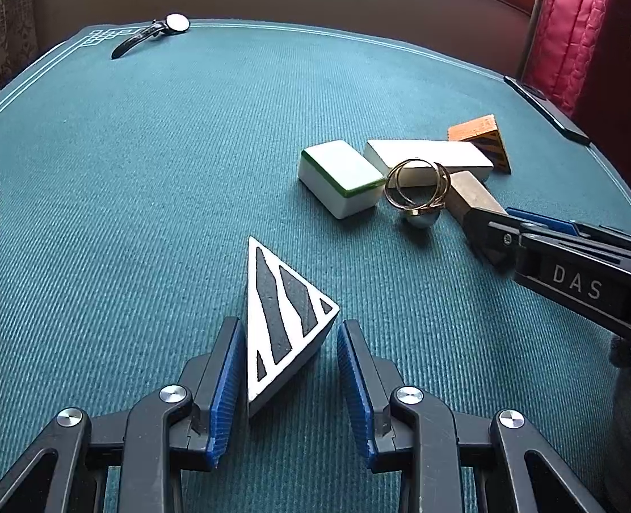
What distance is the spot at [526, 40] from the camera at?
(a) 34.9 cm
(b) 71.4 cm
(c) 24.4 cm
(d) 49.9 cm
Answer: (d)
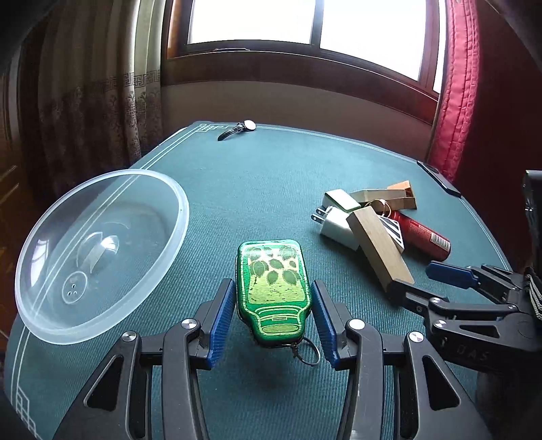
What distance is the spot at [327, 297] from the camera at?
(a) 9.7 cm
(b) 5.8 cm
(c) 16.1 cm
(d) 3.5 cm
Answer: (a)
